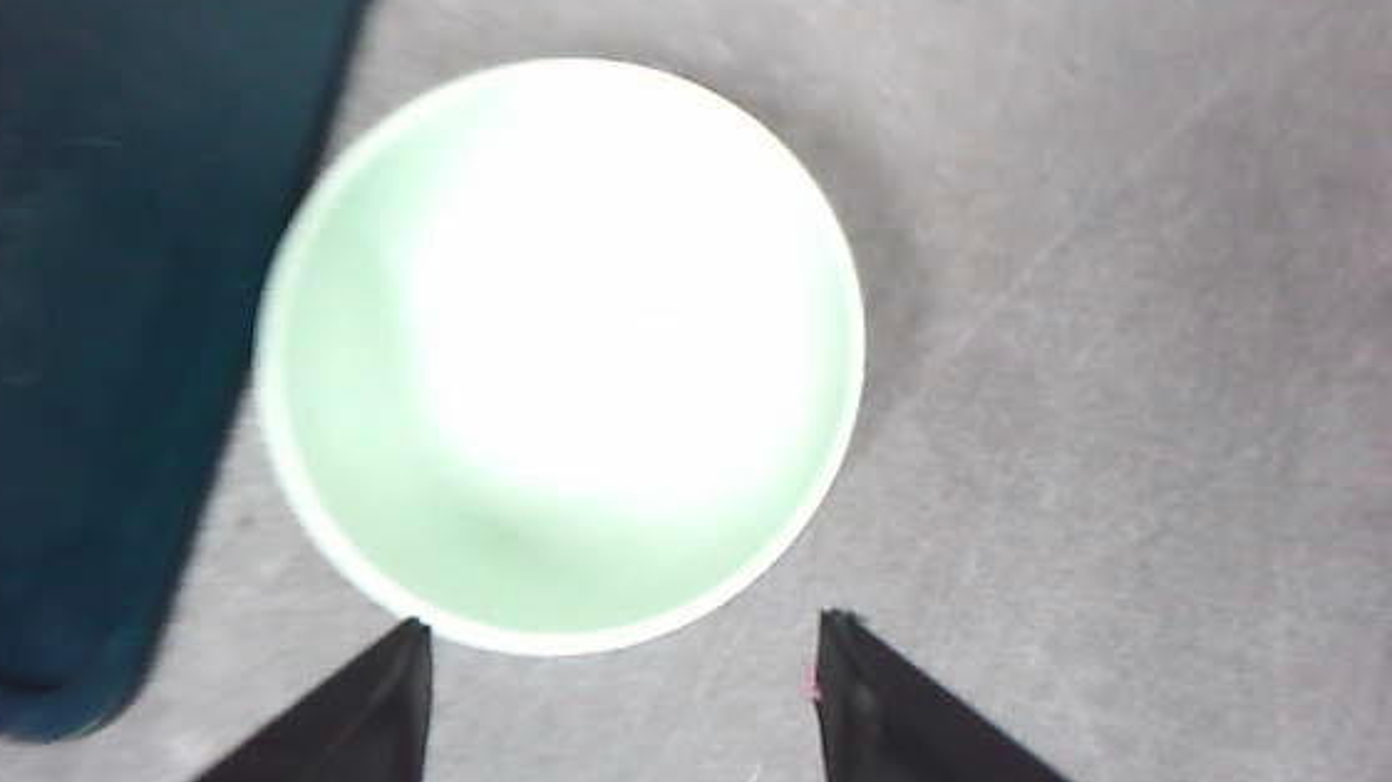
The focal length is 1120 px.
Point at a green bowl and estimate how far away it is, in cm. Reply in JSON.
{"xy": [559, 348], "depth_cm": 30.8}
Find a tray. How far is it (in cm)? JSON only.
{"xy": [50, 239], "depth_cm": 31.9}
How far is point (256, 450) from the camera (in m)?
0.309
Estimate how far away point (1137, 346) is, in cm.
29.4
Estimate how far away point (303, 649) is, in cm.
29.8
